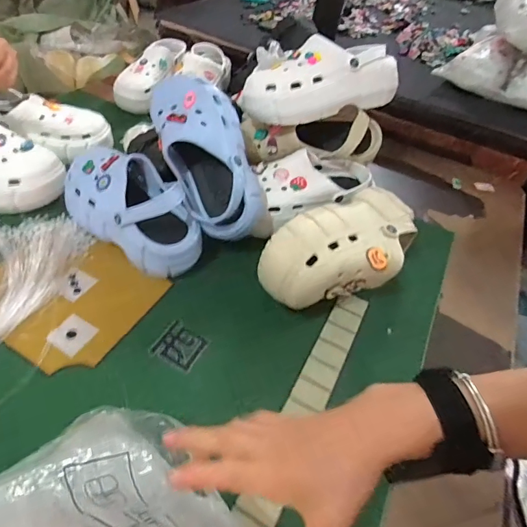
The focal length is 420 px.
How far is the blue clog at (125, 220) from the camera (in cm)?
61.8
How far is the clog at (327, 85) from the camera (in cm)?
68.1
